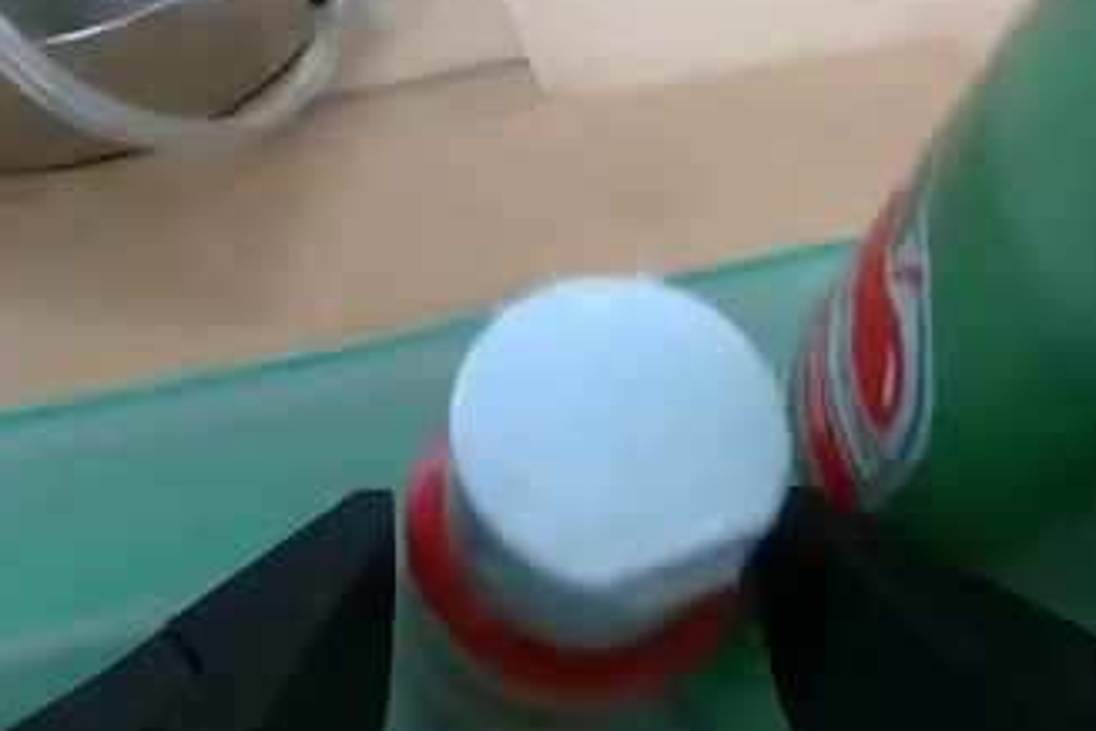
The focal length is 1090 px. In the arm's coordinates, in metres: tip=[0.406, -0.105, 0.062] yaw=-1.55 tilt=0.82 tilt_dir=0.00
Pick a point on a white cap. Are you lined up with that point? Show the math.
White cap: at (598, 487)
Going straight down, the gripper lands at: (600, 542)
Gap right in the image ~ -0.002 m
Gap up in the image ~ -0.001 m
Image right, in the arm's axes = (cos(yaw), sin(yaw)) = (cos(-1.55), sin(-1.55)) = (0.021, -1.000)
Image up, in the arm's axes = (-sin(yaw), cos(yaw)) = (1.000, 0.021)
Move = gap right * image right + gap up * image up = -0.002 * (0.021, -1.000) + (-0.001) * (1.000, 0.021) = (-0.001, 0.002) m
Target = tip + move = (0.406, -0.105) + (-0.001, 0.002) = (0.405, -0.103) m
Length of the move = sqrt((-0.001)**2 + 0.002**2) = 0.002 m
Lined up (within 0.02 m)? 0.002 < 0.02, so yes
